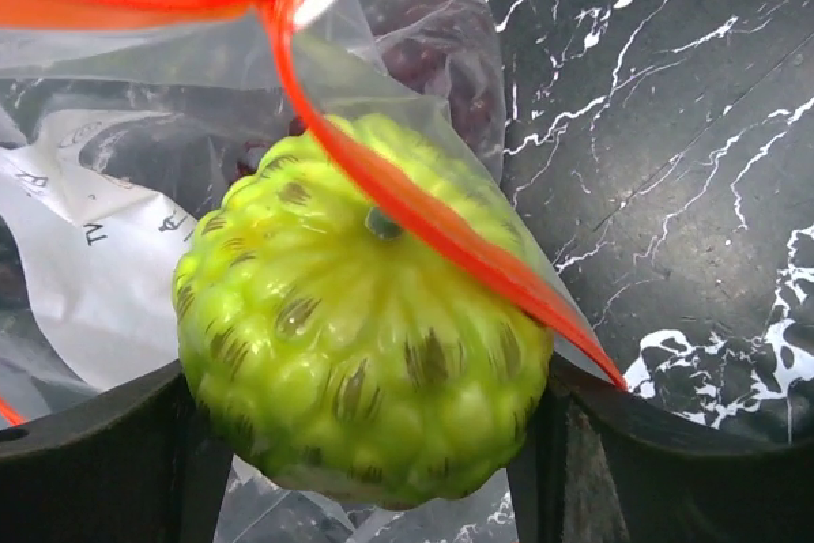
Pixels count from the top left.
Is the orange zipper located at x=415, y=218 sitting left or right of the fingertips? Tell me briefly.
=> I'm going with right.
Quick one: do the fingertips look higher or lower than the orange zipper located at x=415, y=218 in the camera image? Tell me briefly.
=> The fingertips are lower in the camera image.
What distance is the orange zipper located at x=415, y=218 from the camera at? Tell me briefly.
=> Around 3.8 inches.
